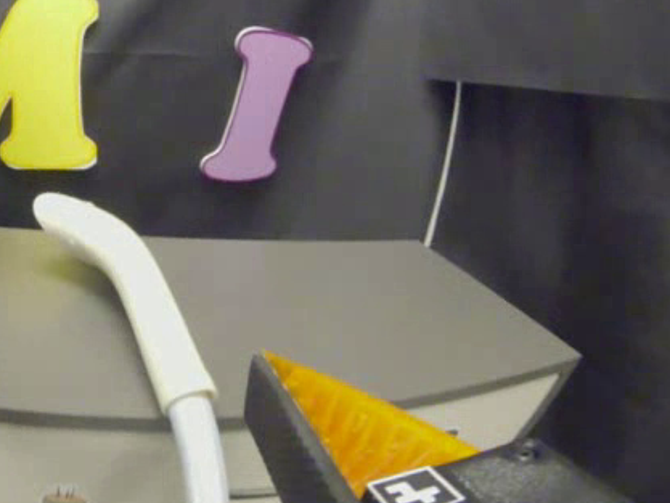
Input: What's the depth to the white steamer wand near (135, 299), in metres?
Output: Somewhere near 0.339 m.
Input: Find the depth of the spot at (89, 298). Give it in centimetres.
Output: Roughly 39.4 cm.
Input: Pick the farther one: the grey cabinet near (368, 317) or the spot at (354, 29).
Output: It would be the spot at (354, 29).
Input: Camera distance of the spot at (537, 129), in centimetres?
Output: It's roughly 81.9 cm from the lens.
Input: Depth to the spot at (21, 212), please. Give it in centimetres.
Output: 70.9 cm from the camera.
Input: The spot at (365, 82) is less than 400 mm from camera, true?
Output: no
